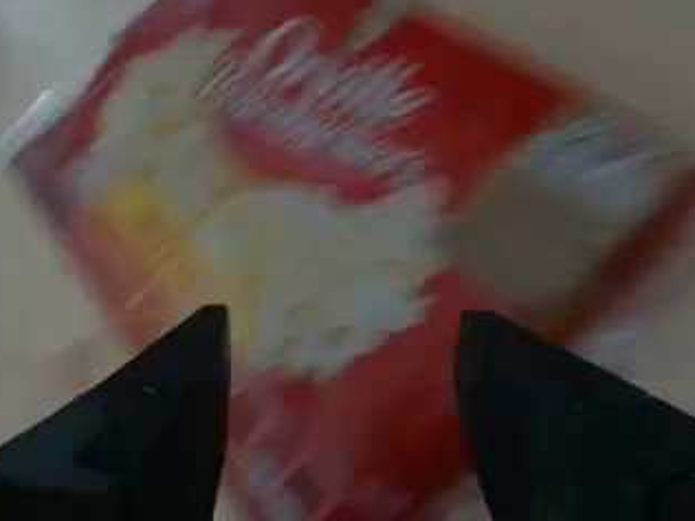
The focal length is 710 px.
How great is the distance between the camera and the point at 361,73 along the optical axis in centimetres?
15.4

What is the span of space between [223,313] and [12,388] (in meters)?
0.110

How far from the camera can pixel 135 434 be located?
65 millimetres

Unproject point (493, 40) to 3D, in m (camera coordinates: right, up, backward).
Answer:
(0.035, 0.053, -0.171)

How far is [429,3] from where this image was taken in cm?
18.4

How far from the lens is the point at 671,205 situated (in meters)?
0.124

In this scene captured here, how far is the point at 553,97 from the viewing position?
137mm

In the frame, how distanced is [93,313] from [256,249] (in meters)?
0.062

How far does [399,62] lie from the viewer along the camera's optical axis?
15.2 centimetres

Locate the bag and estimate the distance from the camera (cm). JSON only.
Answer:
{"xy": [350, 172], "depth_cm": 14.5}

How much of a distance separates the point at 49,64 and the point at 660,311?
0.690 feet

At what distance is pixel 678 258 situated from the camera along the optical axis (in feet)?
0.440

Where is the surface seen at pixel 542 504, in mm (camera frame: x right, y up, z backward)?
(21, -27, -82)

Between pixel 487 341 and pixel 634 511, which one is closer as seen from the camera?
pixel 634 511

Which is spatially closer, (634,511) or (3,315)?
(634,511)

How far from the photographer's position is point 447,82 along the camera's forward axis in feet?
0.477

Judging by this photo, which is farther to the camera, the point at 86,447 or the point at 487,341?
the point at 487,341

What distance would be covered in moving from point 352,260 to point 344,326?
0.043 ft
